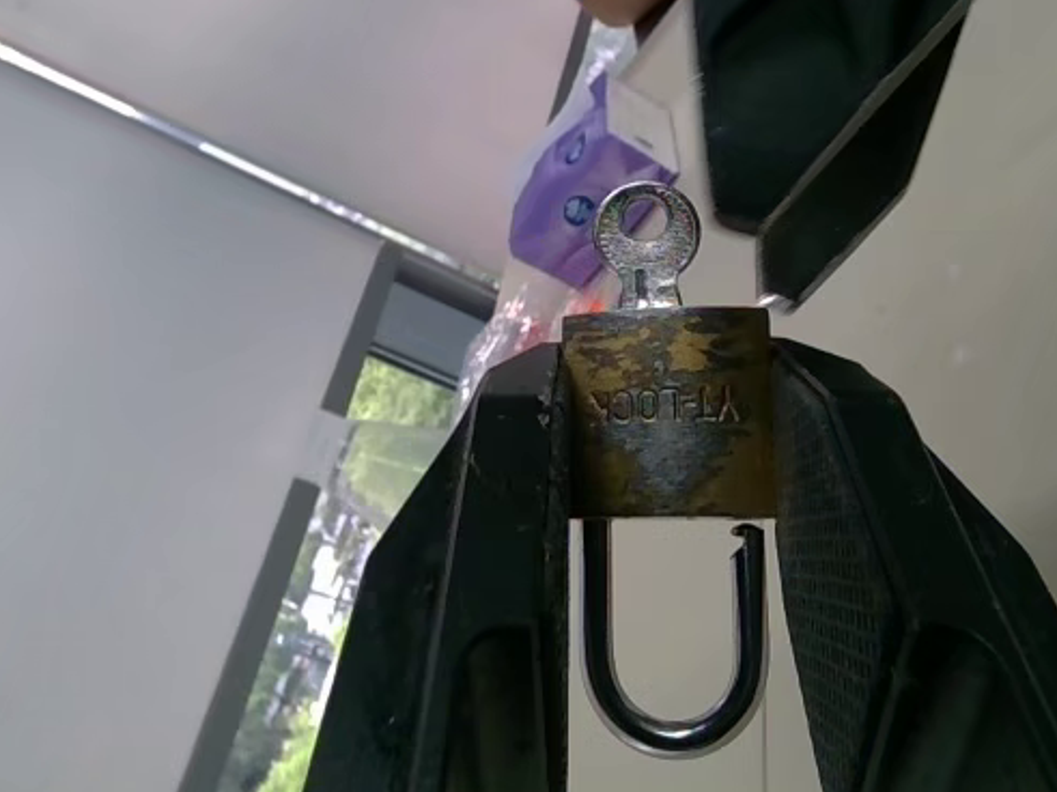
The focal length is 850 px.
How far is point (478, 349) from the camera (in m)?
0.766
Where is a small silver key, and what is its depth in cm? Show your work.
Position in the image: (642, 244)
Edges: (595, 245), (698, 245)
Size in pixels = 698 - 595 = 103 px
Physical size ≈ 1.3 cm
Distance = focal length × physical size / size in pixels = 850 × 1.3 / 103 = 10.7 cm
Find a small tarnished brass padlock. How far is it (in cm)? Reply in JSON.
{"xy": [666, 422], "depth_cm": 9.3}
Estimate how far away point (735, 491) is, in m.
0.091
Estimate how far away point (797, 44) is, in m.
0.080
